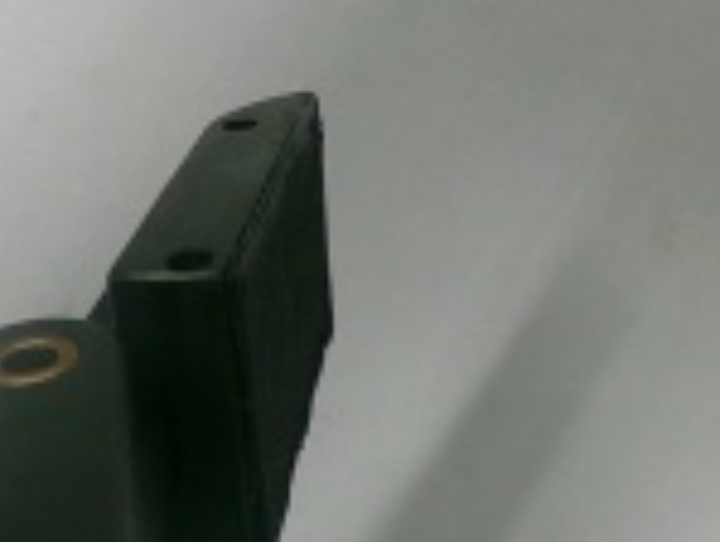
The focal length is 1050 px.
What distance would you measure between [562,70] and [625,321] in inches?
1.82

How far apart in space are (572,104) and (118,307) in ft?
0.354

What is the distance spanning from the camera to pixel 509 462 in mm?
145

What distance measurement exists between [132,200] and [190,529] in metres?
0.081

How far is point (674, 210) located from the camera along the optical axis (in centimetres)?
16.4

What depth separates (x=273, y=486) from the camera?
8.9 centimetres

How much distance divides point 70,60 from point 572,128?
0.264 ft

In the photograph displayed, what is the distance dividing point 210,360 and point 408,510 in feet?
0.219

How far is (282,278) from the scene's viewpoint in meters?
0.095

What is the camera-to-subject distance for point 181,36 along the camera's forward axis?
17.3 cm

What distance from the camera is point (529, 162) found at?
166 millimetres

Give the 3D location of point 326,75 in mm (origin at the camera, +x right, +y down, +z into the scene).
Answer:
(-5, -32, 171)

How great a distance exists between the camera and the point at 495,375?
0.494 ft

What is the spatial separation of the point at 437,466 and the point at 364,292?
0.028 metres

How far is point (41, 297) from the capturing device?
0.152 m

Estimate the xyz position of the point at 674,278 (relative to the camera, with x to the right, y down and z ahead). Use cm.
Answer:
(4.9, 0.1, 15.8)

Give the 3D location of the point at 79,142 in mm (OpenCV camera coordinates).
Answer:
(-41, -19, 163)

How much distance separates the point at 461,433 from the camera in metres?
0.147
